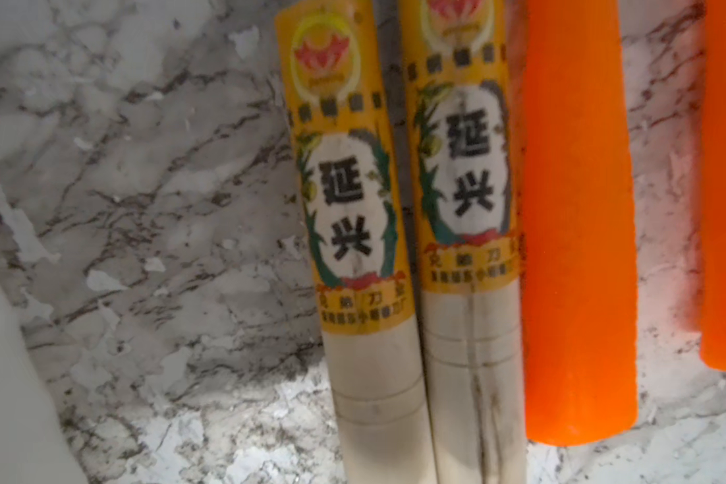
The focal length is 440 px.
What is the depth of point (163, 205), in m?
0.112
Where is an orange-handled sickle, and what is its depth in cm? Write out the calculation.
Location: (577, 161)
Endpoints: (523, 159), (629, 157)
Span in the image = √((629 - 523)² + (159 - 157)²) = 106 px
Real span ≈ 2.5 cm
Distance from the camera = focal length × real span / span in the image = 440 × 2.5 / 106 = 10.4 cm
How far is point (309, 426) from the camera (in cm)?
13.2
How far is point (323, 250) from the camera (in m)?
0.098
